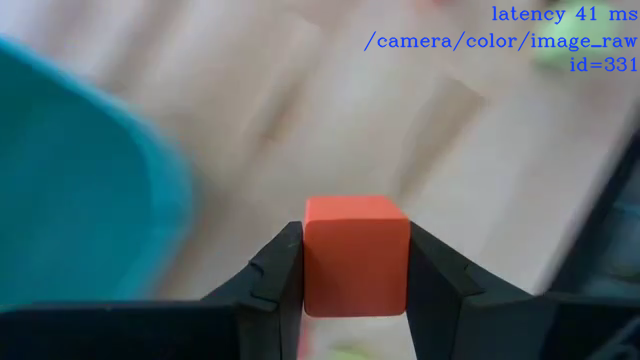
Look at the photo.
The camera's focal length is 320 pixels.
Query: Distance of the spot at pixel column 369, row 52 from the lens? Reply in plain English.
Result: Measured from the camera, the spot at pixel column 369, row 52 is 23.0 centimetres away.
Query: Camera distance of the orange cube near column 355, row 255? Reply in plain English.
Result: In this image, the depth of the orange cube near column 355, row 255 is roughly 8.7 centimetres.
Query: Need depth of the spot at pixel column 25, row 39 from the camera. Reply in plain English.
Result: The spot at pixel column 25, row 39 appears at a camera distance of 22.3 centimetres.
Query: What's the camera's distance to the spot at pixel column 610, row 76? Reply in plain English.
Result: The depth of the spot at pixel column 610, row 76 is 23.5 centimetres.
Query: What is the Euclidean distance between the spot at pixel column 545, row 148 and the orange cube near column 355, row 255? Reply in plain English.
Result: The vector from the spot at pixel column 545, row 148 to the orange cube near column 355, row 255 has a length of 21.5 centimetres.
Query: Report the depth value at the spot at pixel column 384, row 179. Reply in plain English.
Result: In camera coordinates, the spot at pixel column 384, row 179 has a depth of 22.8 centimetres.
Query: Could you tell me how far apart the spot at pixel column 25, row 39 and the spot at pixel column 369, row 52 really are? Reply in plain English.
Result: The real-world distance between the spot at pixel column 25, row 39 and the spot at pixel column 369, row 52 is approximately 24.0 centimetres.
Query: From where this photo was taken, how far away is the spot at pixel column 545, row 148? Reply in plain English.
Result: The spot at pixel column 545, row 148 sits 23.2 centimetres from the camera.
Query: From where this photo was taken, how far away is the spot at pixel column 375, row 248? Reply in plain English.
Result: Measured from the camera, the spot at pixel column 375, row 248 is 8.7 centimetres away.
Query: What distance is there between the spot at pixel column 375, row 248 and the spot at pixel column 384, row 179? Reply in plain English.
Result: From the spot at pixel column 375, row 248 to the spot at pixel column 384, row 179 it is 14.5 centimetres.
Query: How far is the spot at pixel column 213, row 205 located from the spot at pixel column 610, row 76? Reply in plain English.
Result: Between the spot at pixel column 213, row 205 and the spot at pixel column 610, row 76, the distance is 30.1 centimetres.
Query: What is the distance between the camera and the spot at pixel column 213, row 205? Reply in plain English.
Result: Along the camera's viewing axis, the spot at pixel column 213, row 205 is 22.4 centimetres out.
